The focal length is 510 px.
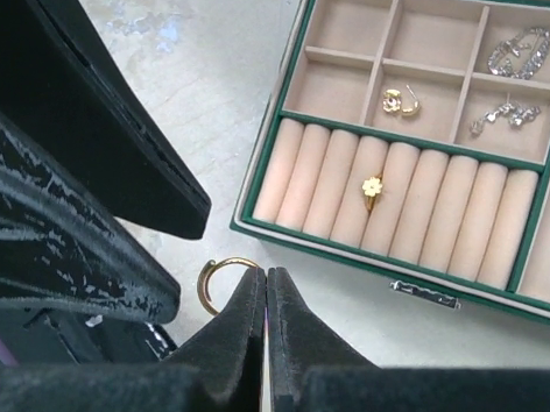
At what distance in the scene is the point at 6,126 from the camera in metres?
0.090

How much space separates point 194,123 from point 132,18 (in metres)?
0.109

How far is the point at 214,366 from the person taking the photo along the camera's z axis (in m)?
0.077

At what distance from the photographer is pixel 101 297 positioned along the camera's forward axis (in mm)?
113

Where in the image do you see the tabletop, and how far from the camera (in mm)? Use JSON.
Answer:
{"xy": [211, 78], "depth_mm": 379}

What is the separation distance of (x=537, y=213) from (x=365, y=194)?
86 mm

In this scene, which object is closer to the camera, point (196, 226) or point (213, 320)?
point (213, 320)

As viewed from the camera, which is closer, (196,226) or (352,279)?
(196,226)

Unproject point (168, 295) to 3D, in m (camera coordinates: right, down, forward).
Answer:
(-0.024, 0.020, 0.114)

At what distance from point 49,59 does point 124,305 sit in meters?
0.057

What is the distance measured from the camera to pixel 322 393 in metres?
0.033

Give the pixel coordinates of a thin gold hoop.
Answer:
(218, 276)

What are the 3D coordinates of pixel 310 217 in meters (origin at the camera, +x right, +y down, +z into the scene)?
(0.020, 0.006, 0.284)

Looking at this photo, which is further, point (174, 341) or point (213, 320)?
point (174, 341)

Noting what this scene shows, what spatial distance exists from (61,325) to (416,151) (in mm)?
281

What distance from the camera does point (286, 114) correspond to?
0.295 meters

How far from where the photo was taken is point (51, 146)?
5.01 inches

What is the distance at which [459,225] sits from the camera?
263 mm

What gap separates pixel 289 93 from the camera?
0.298m
